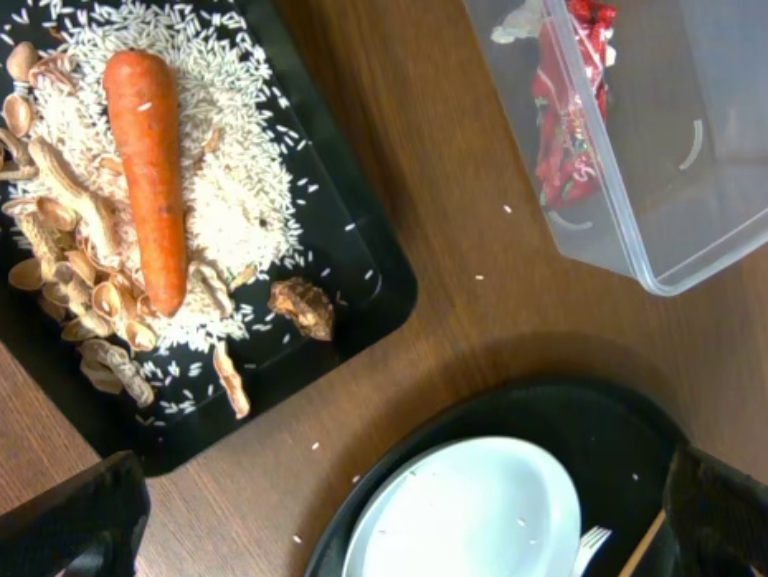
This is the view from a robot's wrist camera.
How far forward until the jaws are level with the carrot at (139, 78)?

7.7in.

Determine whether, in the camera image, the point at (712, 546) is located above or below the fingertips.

Below.

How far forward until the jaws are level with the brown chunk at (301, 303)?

7.9in.

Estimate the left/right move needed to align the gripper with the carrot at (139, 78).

Left: 5.0in.

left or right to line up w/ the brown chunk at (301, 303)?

Left.

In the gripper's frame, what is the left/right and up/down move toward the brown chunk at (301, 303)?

Left: 2.5in; down: 2.8in.

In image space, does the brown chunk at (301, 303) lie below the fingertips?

No.

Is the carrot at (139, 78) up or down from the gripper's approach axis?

Up.

